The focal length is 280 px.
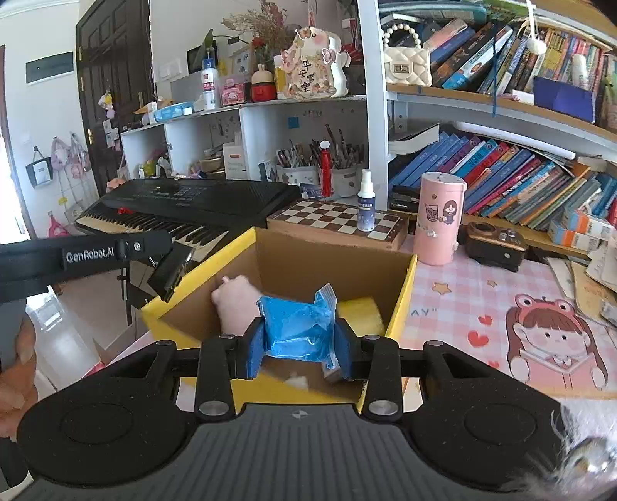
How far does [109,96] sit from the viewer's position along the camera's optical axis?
138.5 centimetres

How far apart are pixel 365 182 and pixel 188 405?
451 millimetres

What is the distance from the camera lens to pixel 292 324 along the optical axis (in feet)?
0.447

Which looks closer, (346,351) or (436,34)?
(346,351)

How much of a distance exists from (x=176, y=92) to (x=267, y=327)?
1.308 metres

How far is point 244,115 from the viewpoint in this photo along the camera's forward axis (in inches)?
30.37

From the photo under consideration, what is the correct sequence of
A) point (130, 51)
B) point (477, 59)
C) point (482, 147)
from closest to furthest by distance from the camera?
point (477, 59) < point (482, 147) < point (130, 51)

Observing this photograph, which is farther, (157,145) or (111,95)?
(111,95)

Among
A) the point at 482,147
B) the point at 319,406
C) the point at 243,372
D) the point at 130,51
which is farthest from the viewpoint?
the point at 130,51

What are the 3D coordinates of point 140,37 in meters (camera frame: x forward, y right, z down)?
(1.078, -0.879, -1.221)

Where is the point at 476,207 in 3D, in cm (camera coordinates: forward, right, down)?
(58.9, 42.9, -11.7)

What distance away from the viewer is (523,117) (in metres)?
0.450

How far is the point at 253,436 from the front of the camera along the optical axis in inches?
1.87

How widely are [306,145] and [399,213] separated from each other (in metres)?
0.480

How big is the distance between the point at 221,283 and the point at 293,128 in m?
0.768

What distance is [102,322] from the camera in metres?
1.508

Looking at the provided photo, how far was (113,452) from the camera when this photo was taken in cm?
3.6

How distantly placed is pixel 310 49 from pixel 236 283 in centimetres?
52.6

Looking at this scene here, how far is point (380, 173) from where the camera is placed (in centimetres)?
59.9

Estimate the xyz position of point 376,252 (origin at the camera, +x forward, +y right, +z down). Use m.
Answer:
(0.343, 0.096, -0.004)

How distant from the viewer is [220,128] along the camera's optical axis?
1114mm

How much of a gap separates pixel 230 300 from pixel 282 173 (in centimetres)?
63.4

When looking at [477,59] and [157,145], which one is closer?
[477,59]
